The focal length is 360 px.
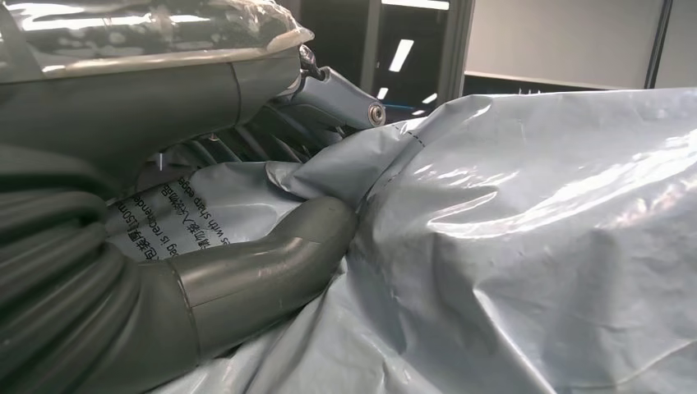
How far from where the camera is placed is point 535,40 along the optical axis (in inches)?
95.75

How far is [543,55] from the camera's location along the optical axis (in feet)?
8.015

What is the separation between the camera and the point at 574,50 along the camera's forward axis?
2.409 metres

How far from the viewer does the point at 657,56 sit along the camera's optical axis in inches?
92.01

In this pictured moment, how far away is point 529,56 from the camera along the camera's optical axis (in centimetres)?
245.6

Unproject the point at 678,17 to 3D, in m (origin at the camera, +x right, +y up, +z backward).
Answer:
(2.143, 1.195, -2.298)

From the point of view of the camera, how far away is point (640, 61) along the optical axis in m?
2.366

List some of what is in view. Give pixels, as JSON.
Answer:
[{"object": "grey parcel", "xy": [535, 247]}]

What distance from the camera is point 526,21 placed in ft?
7.922

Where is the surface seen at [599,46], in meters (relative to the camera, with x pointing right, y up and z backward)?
(1.698, 1.050, -2.384)

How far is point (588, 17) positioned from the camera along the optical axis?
2.363m
